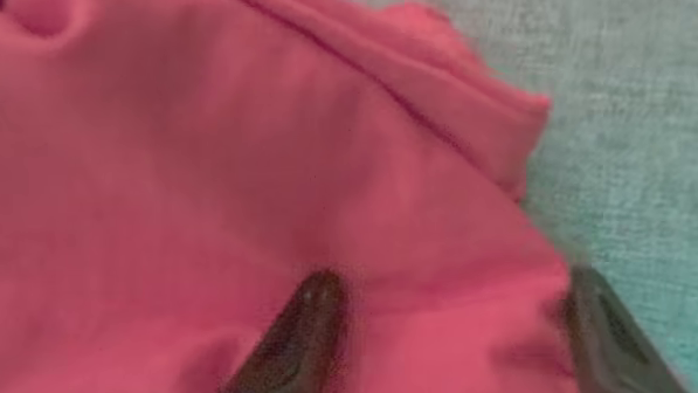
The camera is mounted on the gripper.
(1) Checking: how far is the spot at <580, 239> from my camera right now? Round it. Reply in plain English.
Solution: Measured from the camera, the spot at <580, 239> is 9 cm away.
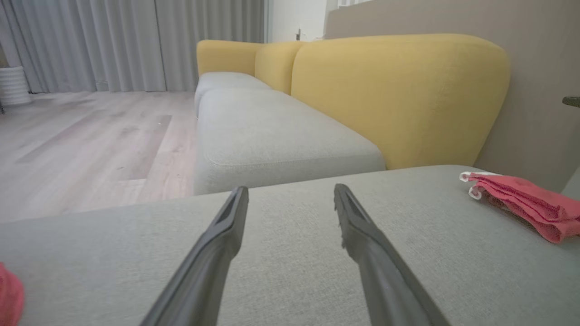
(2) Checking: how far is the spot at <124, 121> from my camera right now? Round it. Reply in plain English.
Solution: Measured from the camera, the spot at <124, 121> is 184 cm away.
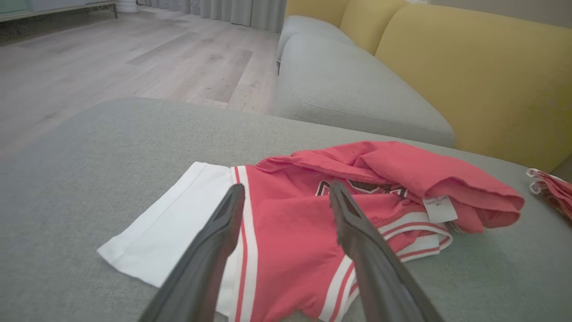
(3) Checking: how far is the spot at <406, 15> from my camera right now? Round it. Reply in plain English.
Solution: Measured from the camera, the spot at <406, 15> is 118 cm away.
